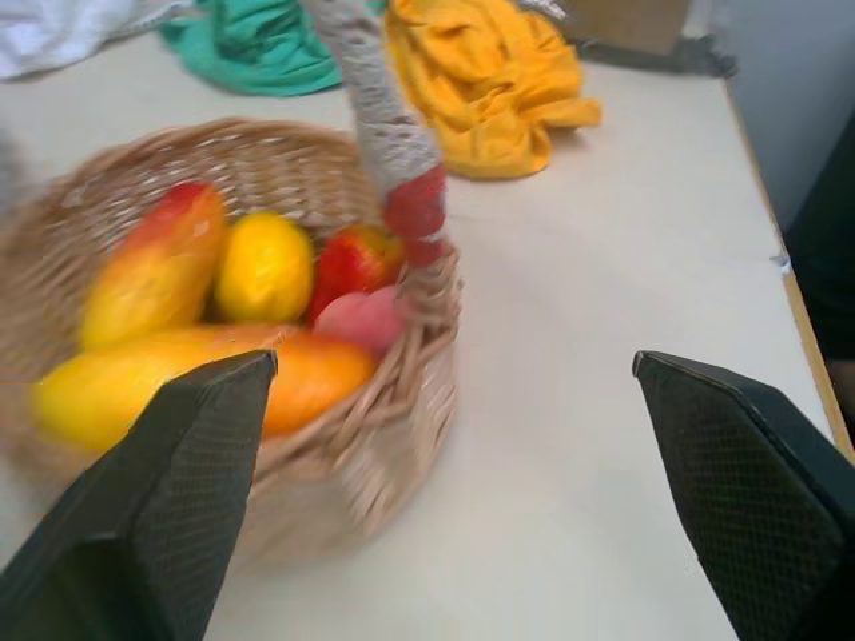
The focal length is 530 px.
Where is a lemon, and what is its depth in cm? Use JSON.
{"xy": [265, 279], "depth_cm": 25.7}
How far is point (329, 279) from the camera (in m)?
0.267
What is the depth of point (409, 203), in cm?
15.9
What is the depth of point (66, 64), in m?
0.551
